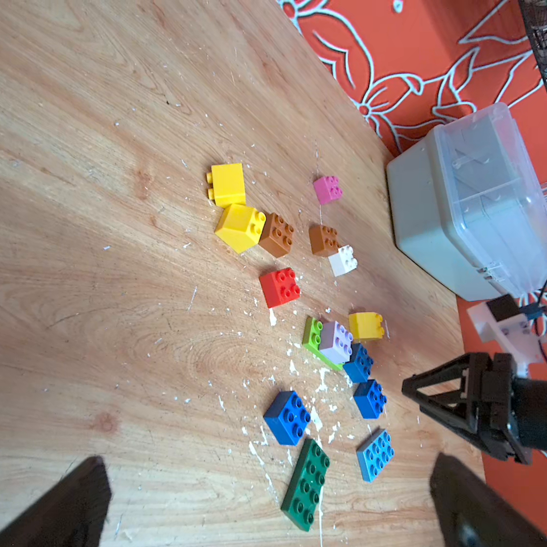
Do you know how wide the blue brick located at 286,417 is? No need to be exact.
~4cm
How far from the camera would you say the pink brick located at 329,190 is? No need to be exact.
~45cm
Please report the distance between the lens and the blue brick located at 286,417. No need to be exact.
~29cm
